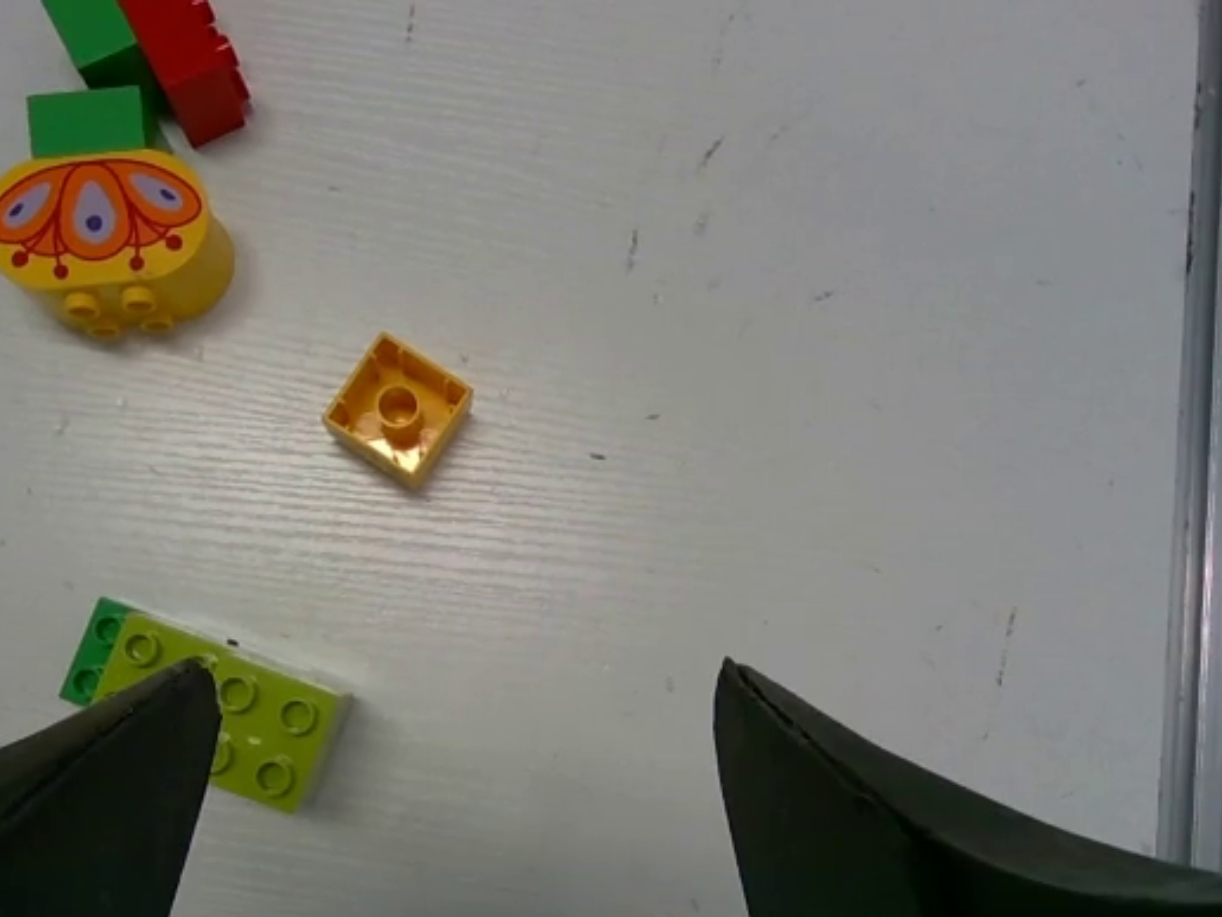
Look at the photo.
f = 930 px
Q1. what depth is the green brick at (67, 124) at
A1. Approximately 25.9 centimetres

